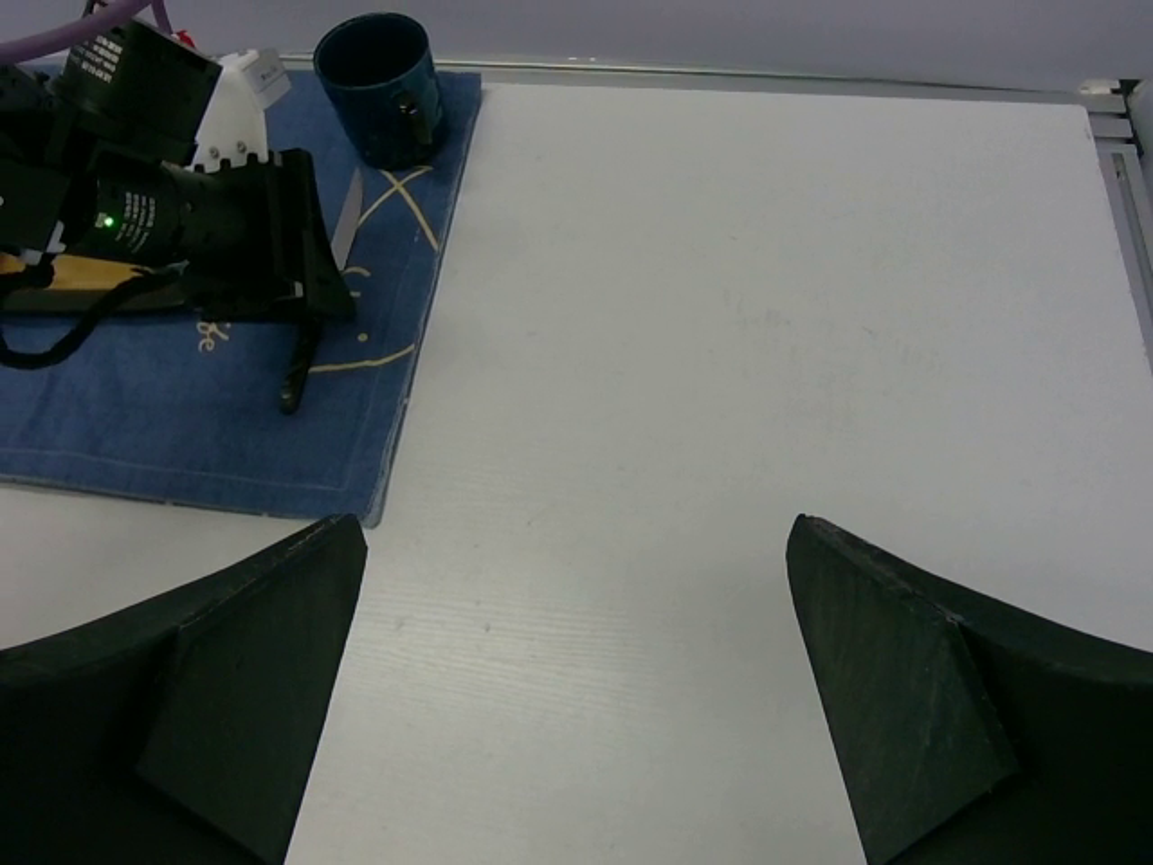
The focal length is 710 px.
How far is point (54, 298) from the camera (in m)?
0.531
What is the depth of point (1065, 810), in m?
0.064
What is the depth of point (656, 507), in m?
0.439
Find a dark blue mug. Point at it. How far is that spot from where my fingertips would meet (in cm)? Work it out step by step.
Where the fingertips would meet: at (570, 529), depth: about 14.9 cm
Dark blue mug: at (373, 62), depth: about 56.6 cm
Forward = object depth - fingertip depth = 56.6 - 14.9 = 41.7 cm
Right of the fingertips: about -15.8 cm
Down from the fingertips: about -31.6 cm
Straight-line distance = sqrt(forward^2 + right^2 + down^2) = sqrt(41.7^2 + (-15.8)^2 + (-31.6)^2) = 54.7 cm
